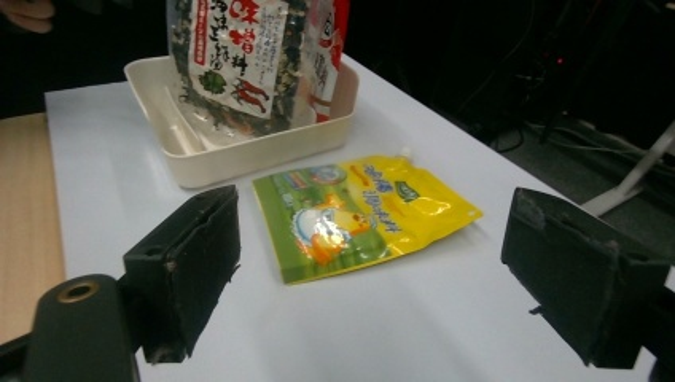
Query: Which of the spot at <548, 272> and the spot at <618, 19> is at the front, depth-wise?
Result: The spot at <548, 272>.
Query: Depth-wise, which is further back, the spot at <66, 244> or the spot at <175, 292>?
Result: The spot at <66, 244>.
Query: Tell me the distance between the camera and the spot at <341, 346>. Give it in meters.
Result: 0.257 meters.
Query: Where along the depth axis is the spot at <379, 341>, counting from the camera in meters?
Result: 0.262 meters.
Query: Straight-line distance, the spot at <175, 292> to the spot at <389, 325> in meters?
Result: 0.239 meters.
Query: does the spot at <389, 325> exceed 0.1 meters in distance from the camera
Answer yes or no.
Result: Yes.
